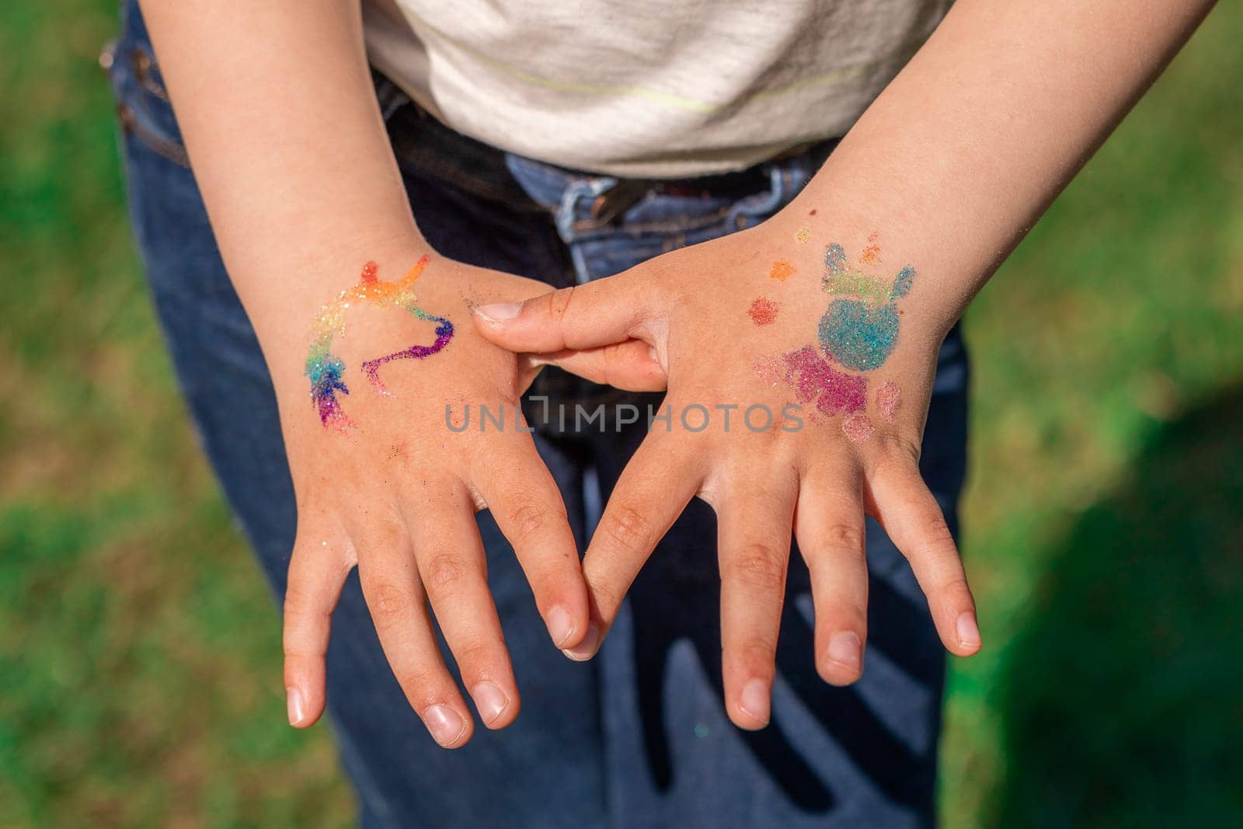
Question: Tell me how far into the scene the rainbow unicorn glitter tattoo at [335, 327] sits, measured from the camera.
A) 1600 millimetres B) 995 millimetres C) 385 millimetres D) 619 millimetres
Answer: C

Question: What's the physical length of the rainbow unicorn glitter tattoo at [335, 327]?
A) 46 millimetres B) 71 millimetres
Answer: A

